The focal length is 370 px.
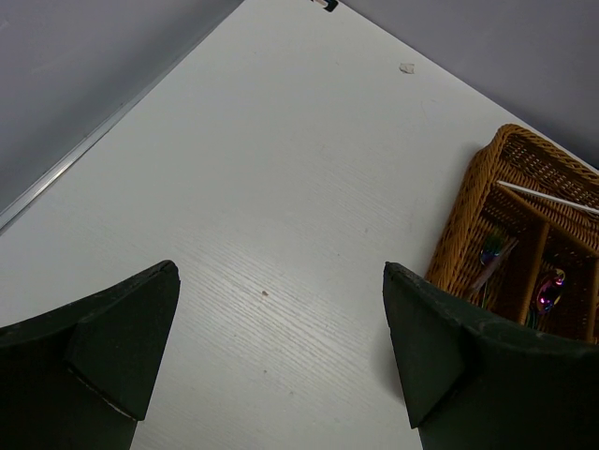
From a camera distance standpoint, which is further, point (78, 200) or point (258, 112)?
point (258, 112)

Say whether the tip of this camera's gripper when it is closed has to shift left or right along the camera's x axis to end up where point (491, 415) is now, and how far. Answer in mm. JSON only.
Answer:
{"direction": "right", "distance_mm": 43}

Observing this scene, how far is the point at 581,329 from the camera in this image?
1.413 feet

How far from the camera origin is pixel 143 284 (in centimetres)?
11.6

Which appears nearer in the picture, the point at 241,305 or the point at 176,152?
the point at 241,305

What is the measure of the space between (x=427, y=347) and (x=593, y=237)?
2.013 ft

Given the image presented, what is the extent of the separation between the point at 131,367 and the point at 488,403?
0.093 metres

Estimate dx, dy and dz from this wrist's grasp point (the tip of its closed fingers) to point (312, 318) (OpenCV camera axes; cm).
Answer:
(2.7, 8.1, 25.4)

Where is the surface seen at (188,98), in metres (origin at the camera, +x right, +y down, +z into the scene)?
(-0.133, -0.165, 0.468)

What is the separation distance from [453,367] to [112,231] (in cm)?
37.7

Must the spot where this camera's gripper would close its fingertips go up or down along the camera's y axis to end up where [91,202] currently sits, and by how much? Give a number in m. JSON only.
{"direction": "up", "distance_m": 0.045}

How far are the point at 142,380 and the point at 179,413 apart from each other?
263mm

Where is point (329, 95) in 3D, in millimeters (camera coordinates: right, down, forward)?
(54, -192, 530)

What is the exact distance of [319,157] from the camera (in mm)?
484

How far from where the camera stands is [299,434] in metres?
0.358

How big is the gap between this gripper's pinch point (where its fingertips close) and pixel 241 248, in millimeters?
268

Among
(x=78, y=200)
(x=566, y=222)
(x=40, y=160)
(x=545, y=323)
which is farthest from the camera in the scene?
(x=566, y=222)

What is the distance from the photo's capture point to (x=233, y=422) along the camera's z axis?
347 mm

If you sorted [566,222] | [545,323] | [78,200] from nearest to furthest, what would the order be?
1. [78,200]
2. [545,323]
3. [566,222]

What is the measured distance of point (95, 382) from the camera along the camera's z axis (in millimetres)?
88

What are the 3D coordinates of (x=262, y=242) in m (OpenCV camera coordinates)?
(-0.034, 0.016, 0.421)

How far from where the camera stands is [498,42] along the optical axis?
55.8 cm

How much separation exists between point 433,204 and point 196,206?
0.316m

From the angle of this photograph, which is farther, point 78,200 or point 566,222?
point 566,222

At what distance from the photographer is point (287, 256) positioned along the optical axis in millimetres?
422

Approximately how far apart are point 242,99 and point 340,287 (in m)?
0.275

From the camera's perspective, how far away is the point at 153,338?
12.4 cm
